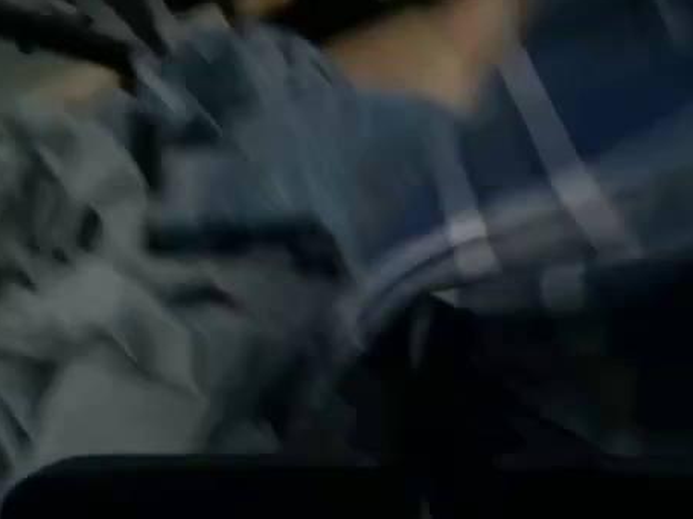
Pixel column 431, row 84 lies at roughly 0.37 m from the camera.
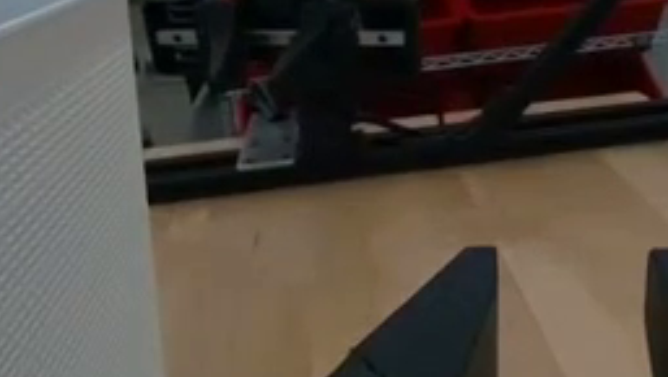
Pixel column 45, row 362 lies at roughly 0.28 m from the camera.
